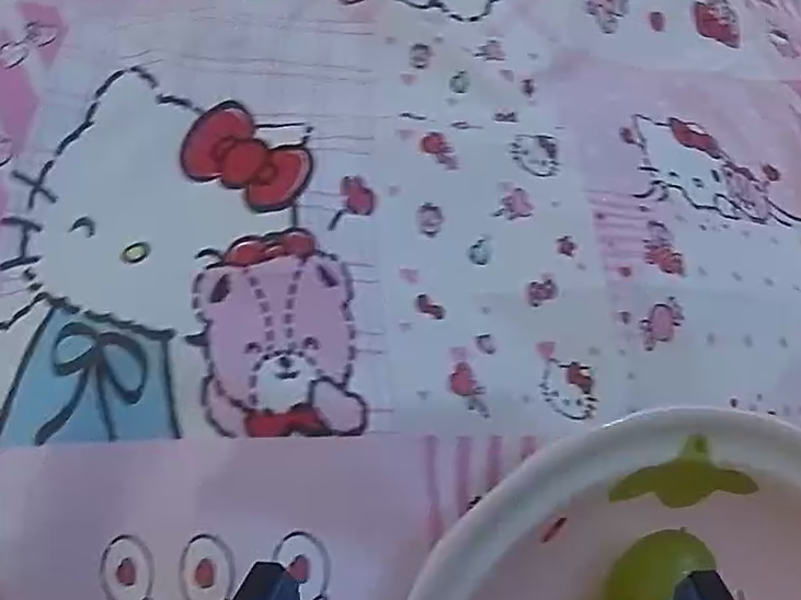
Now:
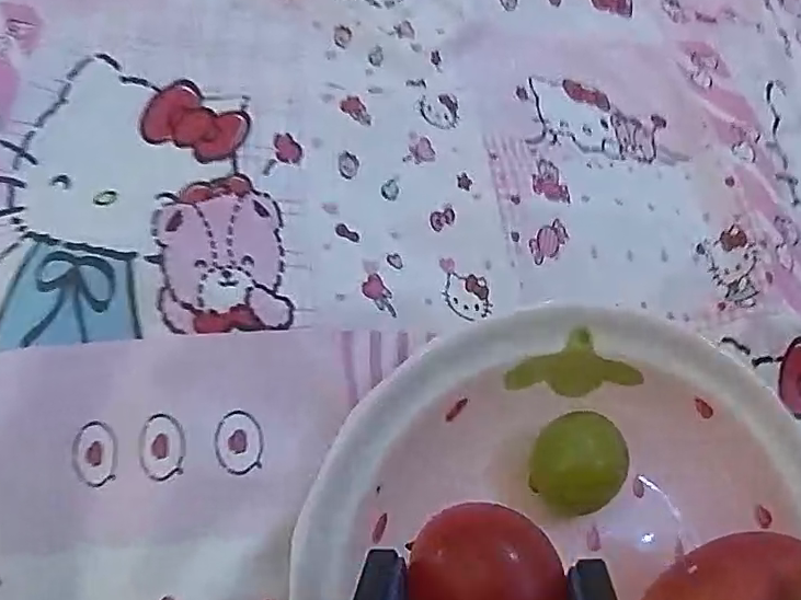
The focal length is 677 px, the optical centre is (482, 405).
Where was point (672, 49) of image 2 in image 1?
[783, 88]
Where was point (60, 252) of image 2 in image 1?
[80, 324]
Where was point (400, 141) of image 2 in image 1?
[490, 191]
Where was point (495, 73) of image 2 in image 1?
[596, 110]
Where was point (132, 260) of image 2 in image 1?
[168, 339]
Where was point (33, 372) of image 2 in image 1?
[49, 475]
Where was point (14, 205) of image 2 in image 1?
[28, 254]
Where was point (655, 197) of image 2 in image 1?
[774, 270]
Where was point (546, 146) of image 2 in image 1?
[655, 202]
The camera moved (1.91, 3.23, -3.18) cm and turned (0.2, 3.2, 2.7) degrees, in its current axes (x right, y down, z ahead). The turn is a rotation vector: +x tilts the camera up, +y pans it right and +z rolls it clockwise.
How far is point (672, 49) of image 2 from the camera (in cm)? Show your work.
Match in image 1: (783, 88)
Lens distortion: too large to triangulate
Depth by eye ≈ 30.4 cm
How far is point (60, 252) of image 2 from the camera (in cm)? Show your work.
Match in image 1: (80, 324)
Lens distortion: too large to triangulate
Depth by eye ≈ 17.7 cm
